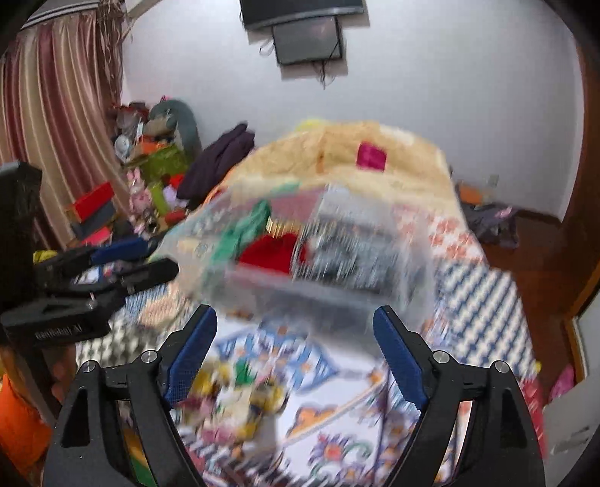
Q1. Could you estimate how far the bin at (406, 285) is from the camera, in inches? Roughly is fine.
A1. 7 in.

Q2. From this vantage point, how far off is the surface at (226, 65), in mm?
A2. 1206 mm.

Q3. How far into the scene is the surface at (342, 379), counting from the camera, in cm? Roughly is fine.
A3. 17 cm.

